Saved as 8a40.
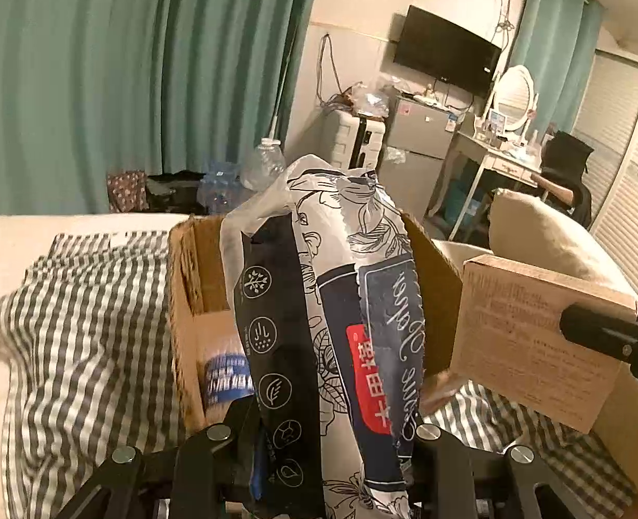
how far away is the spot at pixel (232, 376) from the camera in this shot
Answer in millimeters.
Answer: 262 mm
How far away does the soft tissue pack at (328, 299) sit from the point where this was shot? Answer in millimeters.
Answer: 79 mm
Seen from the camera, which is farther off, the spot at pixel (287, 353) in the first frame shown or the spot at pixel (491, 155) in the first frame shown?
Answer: the spot at pixel (491, 155) in the first frame shown
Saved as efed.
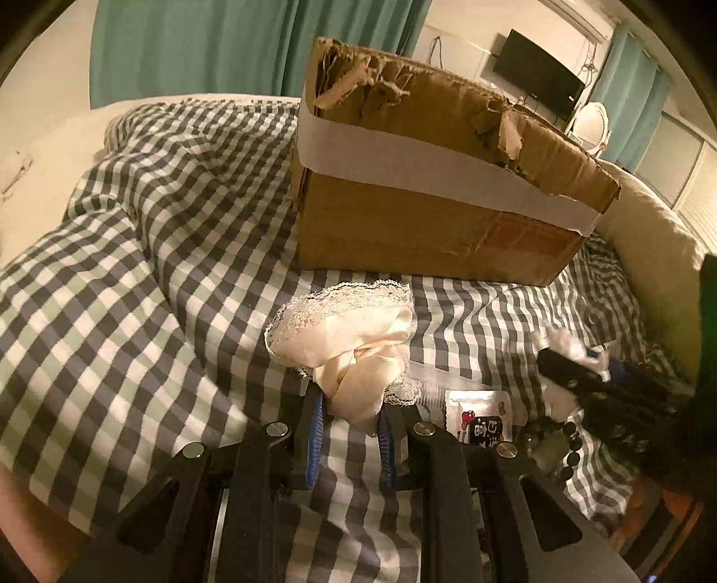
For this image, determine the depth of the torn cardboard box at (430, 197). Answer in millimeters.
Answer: 139 mm
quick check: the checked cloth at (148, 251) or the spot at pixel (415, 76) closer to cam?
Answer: the spot at pixel (415, 76)
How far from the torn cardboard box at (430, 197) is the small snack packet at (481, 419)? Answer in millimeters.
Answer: 139 mm
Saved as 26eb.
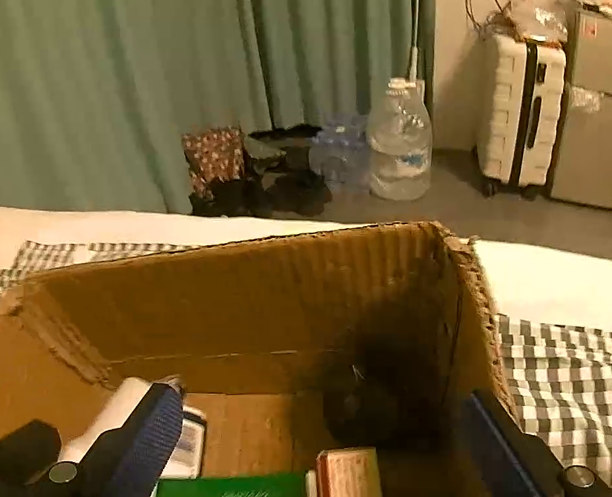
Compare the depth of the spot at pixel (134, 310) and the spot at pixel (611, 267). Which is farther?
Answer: the spot at pixel (611, 267)
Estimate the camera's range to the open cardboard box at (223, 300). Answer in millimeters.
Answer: 217 mm
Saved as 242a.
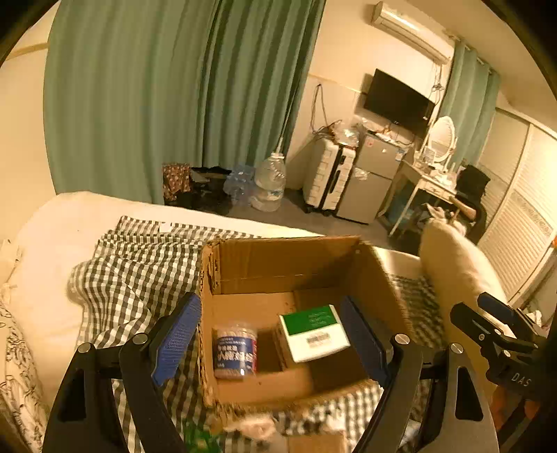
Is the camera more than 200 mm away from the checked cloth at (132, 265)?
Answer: yes
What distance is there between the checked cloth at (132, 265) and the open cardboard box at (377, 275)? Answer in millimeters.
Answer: 424 mm
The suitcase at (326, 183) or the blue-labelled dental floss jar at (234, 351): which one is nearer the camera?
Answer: the blue-labelled dental floss jar
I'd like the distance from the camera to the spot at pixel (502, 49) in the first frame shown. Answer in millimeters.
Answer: 1534 mm
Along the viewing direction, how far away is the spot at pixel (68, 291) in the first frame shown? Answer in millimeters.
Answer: 312 mm
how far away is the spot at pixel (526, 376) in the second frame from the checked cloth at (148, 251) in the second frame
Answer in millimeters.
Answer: 284 mm
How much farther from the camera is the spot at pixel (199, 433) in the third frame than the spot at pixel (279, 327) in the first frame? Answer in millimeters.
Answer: 160 mm
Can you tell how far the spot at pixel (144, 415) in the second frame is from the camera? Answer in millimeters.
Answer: 87 mm
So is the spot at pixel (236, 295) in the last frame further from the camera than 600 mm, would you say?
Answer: no
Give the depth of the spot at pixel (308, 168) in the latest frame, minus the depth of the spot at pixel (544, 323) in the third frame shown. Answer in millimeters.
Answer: 1509 mm
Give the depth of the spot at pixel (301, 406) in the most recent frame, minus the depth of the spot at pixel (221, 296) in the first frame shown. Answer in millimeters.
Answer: -218 mm
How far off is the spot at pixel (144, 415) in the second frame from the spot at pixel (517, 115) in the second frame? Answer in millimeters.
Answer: 220 mm
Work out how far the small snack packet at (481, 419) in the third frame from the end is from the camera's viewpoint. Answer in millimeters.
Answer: 153 mm
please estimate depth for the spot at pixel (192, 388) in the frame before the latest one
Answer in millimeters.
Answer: 267 mm
